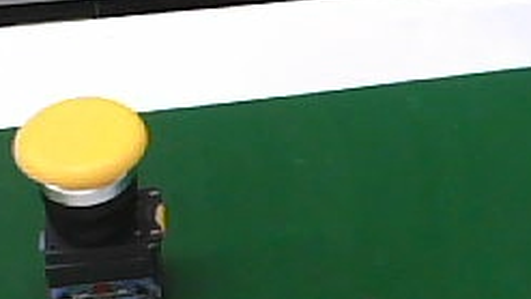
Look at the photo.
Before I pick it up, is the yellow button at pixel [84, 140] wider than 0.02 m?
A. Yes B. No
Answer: A
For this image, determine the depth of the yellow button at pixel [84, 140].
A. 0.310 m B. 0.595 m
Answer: A
